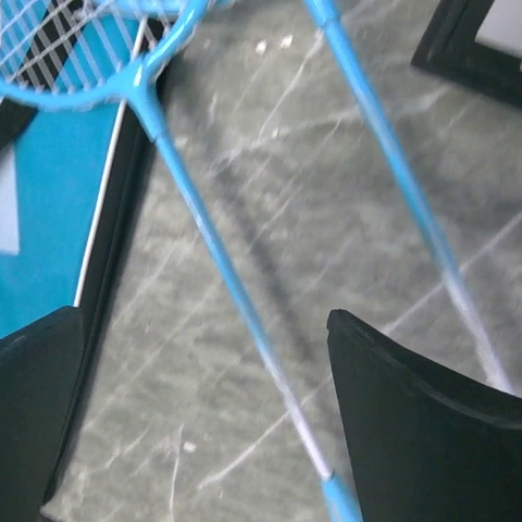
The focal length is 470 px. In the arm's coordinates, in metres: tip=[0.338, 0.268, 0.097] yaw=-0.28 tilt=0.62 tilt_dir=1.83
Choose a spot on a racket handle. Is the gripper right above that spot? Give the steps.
Racket handle: at (335, 486)
Spot straight below the gripper: (272, 240)
Gap right in the image ≈ 0.042 m
Gap up in the image ≈ -0.121 m
Image right, in the arm's axes = (cos(yaw), sin(yaw)) = (cos(-0.28), sin(-0.28)) = (0.961, -0.276)
Image up, in the arm's axes = (-sin(yaw), cos(yaw)) = (0.276, 0.961)
Move = gap right × image right + gap up × image up = 0.042 × (0.961, -0.276) + (-0.121) × (0.276, 0.961) = (0.007, -0.128) m
Goal = tip + move = (0.338, 0.268) + (0.007, -0.128) = (0.345, 0.140) m
Distance to move = √(0.007² + (-0.128)²) = 0.128 m
Lined up (within 0.02 m)? 0.128 ≥ 0.02, so no
